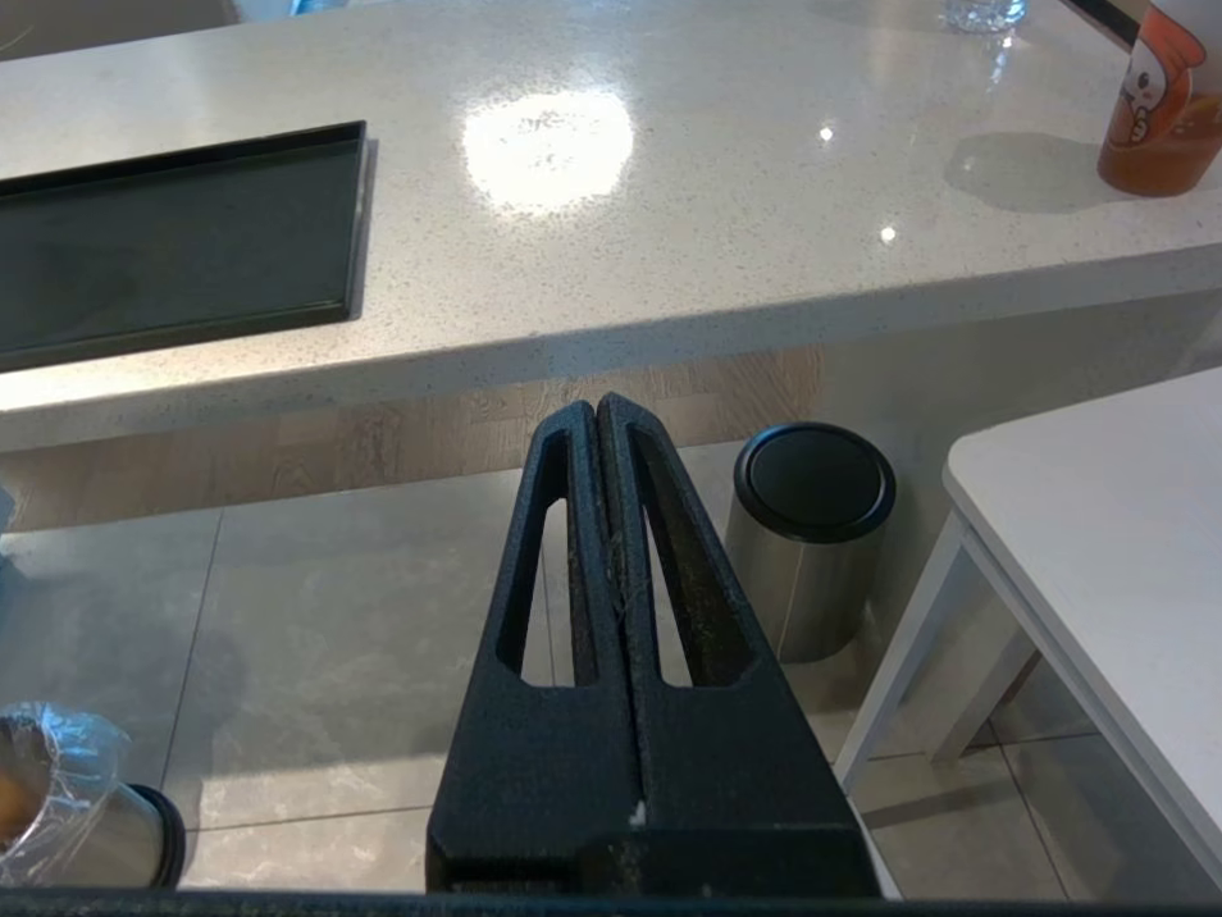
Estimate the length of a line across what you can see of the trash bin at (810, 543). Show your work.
True size ≈ 19.3 cm
Opposite edges: (728, 521), (875, 562)
Apparent size = sqrt((875 - 728)^2 + (562 - 521)^2) = 153 px
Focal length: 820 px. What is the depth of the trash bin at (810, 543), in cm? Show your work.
Distance from the camera = focal length * true size / apparent size = 820 * 19.3 / 153 = 103.4 cm
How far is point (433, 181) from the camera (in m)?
0.64
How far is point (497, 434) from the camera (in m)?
1.57
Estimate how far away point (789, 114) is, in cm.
63.7
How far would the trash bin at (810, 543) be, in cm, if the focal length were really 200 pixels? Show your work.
Distance from the camera = focal length * true size / apparent size = 200 * 19.3 / 153 = 25.2 cm
